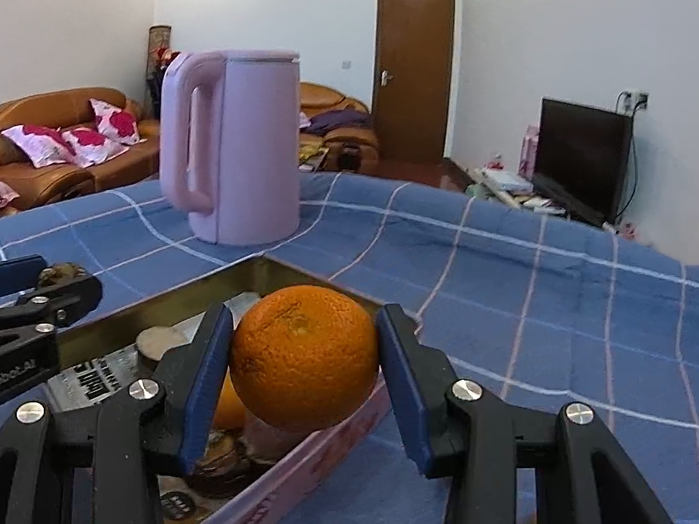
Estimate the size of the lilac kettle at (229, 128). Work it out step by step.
Real size ≈ 20.9 cm
Edge pixels: (229, 51), (229, 244)
Size in pixels = 244 - 51 = 193 px
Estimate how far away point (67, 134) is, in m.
2.268
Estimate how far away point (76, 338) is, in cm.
20.5
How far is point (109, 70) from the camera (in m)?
3.454
